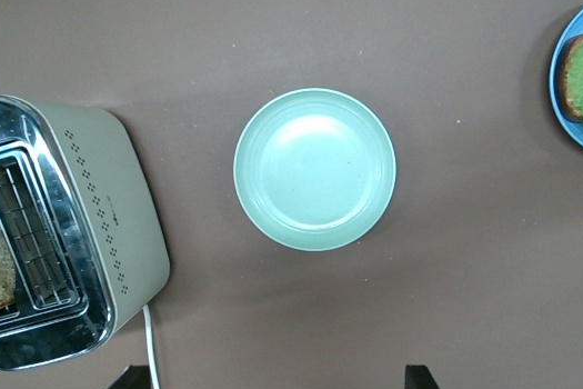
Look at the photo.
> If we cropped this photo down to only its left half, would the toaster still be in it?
yes
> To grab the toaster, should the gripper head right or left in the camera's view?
left
